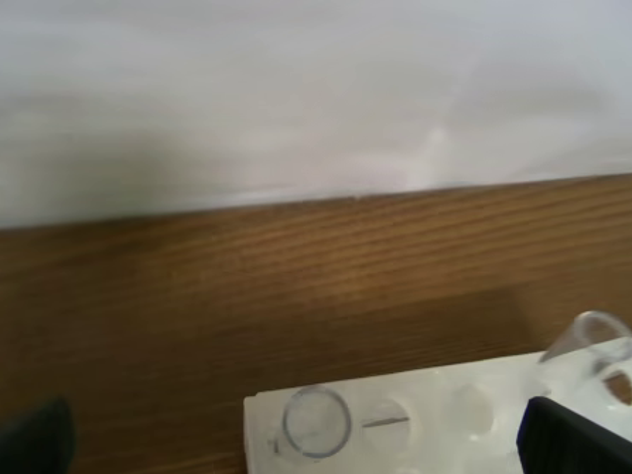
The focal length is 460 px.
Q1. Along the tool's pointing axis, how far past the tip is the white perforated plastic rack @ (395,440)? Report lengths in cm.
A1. 3.5cm

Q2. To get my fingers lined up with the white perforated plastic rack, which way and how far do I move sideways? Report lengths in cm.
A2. right by 3.1cm

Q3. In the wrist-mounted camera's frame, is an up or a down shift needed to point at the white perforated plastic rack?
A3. down

